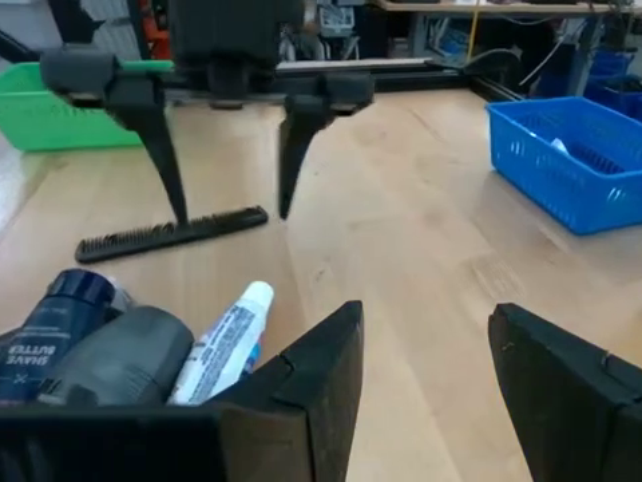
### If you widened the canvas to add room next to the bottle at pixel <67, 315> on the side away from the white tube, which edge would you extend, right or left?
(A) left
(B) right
A

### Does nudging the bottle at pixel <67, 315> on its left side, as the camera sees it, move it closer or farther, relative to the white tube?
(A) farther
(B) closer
B

